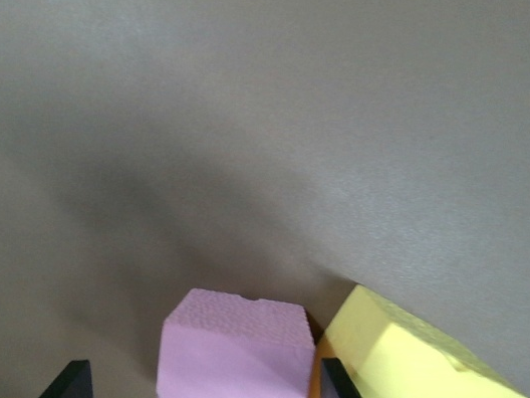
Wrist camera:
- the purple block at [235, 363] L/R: right
